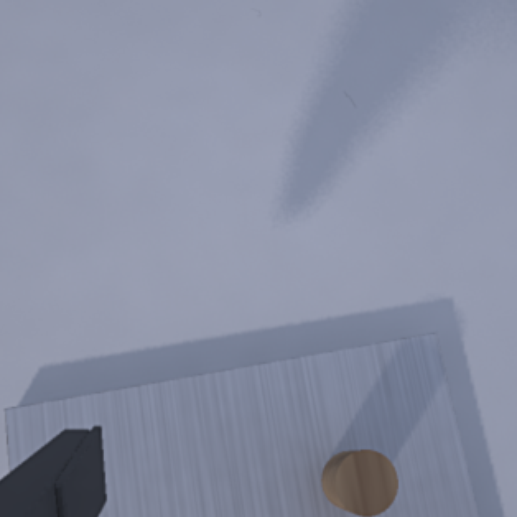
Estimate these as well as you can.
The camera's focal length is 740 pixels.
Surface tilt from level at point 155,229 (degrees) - 0°
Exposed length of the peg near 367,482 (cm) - 3 centimetres
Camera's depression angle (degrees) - 75°
